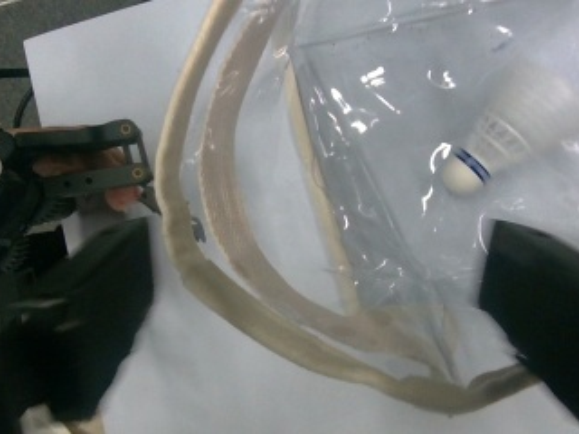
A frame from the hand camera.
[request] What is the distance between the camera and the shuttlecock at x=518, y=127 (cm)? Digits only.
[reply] 28.1
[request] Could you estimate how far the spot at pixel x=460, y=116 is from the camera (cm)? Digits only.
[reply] 28.3
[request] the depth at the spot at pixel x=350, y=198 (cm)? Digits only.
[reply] 28.0
